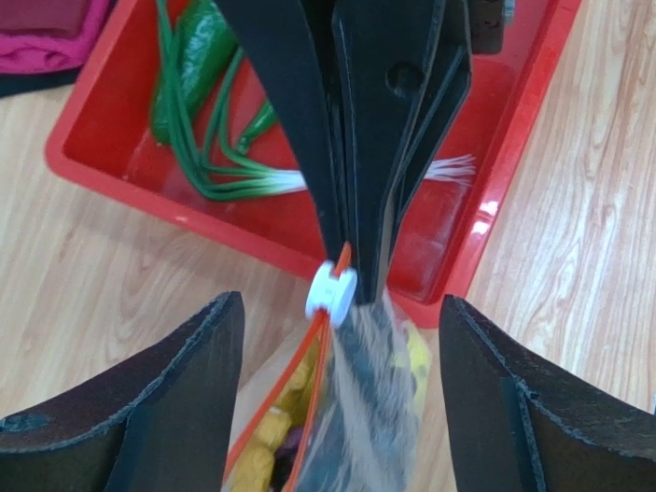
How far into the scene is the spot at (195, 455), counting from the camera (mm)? Roughly 101 millimeters.
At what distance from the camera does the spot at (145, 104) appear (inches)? Roughly 18.4 inches.
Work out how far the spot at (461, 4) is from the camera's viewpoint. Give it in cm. Roughly 14.0 centimeters.
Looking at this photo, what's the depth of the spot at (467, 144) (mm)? Roughly 441 millimeters.
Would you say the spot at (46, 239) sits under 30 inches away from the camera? Yes.
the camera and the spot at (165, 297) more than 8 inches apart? Yes.
